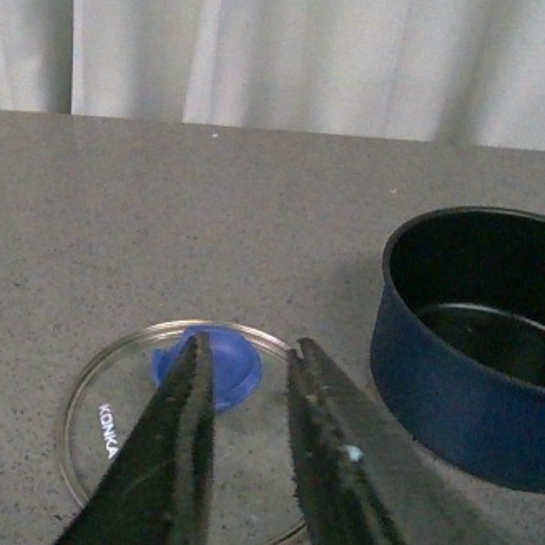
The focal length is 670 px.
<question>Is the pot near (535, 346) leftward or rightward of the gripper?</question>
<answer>right</answer>
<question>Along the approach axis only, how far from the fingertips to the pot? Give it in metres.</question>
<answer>0.268</answer>
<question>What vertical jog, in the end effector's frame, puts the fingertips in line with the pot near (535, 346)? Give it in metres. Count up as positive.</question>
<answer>-0.231</answer>
